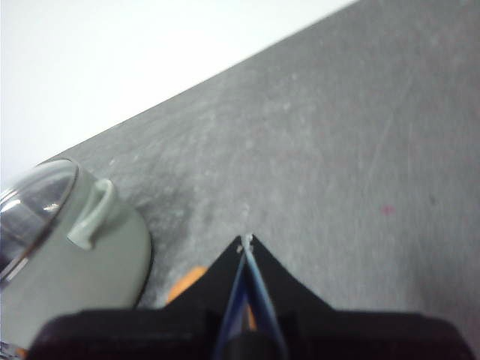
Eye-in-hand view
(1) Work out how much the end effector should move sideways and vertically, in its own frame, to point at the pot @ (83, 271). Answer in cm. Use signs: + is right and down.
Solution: -15.0, 12.1
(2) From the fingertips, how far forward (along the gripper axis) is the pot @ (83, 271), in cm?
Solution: 14.7
